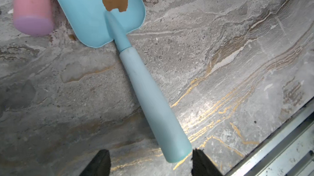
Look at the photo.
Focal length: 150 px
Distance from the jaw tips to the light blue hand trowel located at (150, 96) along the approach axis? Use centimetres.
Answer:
Around 4.9 centimetres forward.
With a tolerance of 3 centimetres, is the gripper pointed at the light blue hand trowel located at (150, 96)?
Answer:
Yes.
